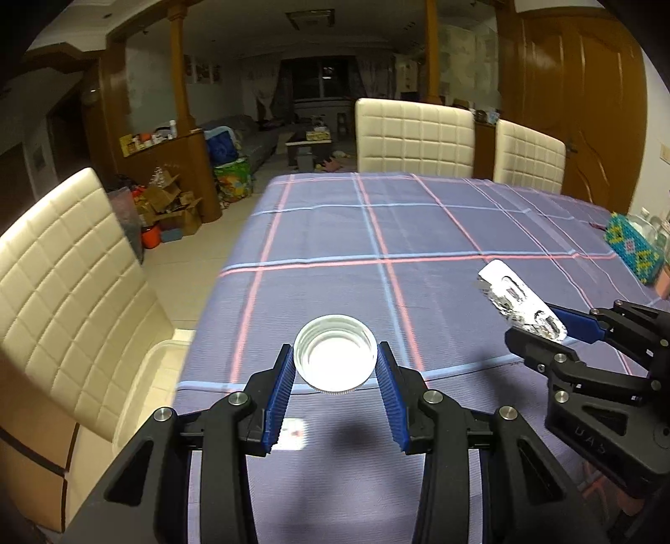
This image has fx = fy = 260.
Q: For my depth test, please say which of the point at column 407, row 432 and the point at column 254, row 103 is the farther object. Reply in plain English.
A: The point at column 254, row 103 sits farther back.
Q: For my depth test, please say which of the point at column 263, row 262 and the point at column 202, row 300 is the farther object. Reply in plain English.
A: The point at column 202, row 300 sits farther back.
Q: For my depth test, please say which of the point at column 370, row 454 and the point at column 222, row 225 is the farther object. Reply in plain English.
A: The point at column 222, row 225 sits farther back.
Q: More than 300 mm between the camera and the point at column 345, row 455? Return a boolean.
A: false
